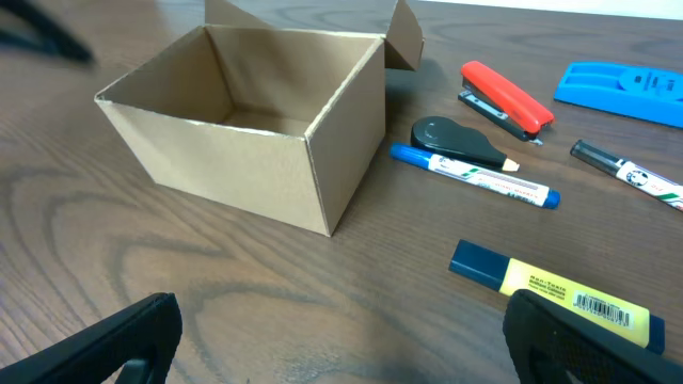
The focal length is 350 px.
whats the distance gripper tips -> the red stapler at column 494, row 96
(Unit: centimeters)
30.0 cm.
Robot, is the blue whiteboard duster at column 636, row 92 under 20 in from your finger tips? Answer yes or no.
Yes.
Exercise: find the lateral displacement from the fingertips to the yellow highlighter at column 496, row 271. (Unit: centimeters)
10.0 cm to the right.
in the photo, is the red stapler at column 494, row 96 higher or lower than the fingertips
Higher.
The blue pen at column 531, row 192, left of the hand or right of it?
Right.
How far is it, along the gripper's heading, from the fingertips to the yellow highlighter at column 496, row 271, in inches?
4.2 in.
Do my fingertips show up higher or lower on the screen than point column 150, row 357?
Higher.
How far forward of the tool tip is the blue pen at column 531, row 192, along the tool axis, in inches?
6.6 in.
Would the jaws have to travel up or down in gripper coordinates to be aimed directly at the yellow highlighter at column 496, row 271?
Down.
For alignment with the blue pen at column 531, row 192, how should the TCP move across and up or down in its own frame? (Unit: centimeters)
14.7 cm to the right, 3.9 cm down.
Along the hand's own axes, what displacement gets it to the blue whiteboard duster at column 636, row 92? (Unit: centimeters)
26.7 cm to the right, 2.3 cm up, 24.8 cm forward.
